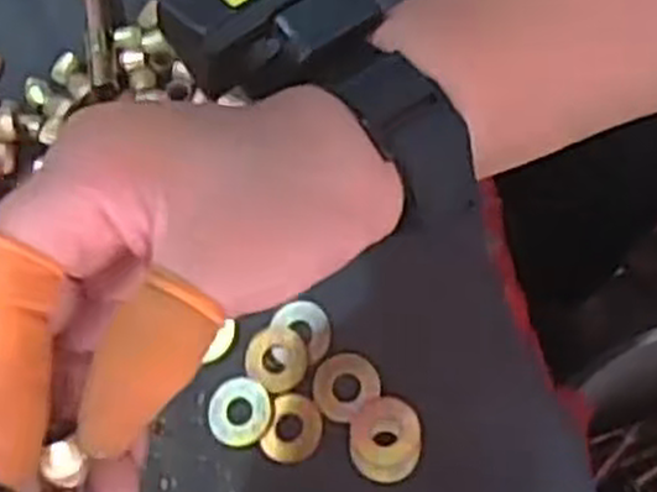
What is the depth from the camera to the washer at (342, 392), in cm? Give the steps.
Opposite edges: (318, 409), (370, 362)
Physical size parallel to the image plane ≈ 2.5 cm
Size in pixels = √((370 − 318)² + (409 − 362)²) = 70 px
Focal length ≈ 970 px
Depth = focal length × physical size ÷ size in pixels = 970 × 2.5 ÷ 70 = 34.6 cm
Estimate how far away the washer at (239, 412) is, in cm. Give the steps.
Opposite edges: (241, 375), (241, 448)
Physical size parallel to the image plane ≈ 2.7 cm
Size in pixels = 448 − 375 = 73 px
Depth = focal length × physical size ÷ size in pixels = 970 × 2.7 ÷ 73 = 35.9 cm
